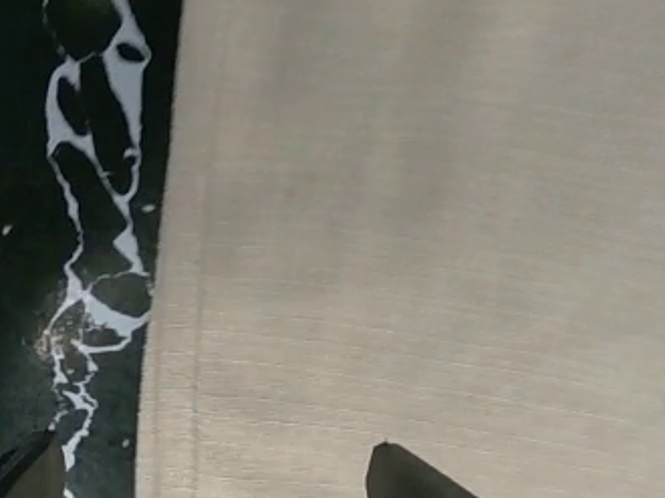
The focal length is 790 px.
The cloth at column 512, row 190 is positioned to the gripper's right.
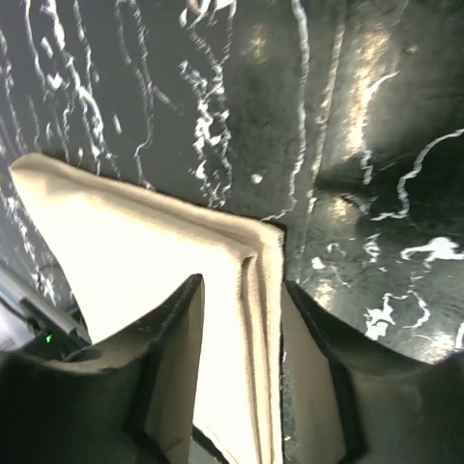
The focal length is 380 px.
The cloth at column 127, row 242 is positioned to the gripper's left.
